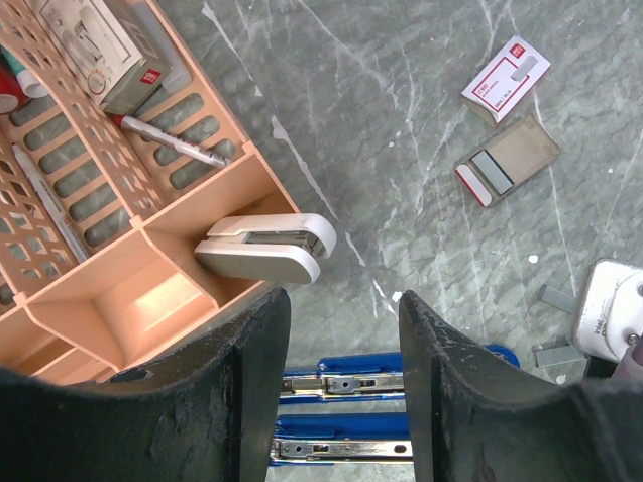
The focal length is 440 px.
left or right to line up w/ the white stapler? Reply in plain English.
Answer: The answer is left.
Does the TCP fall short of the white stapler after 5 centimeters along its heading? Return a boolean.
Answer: True
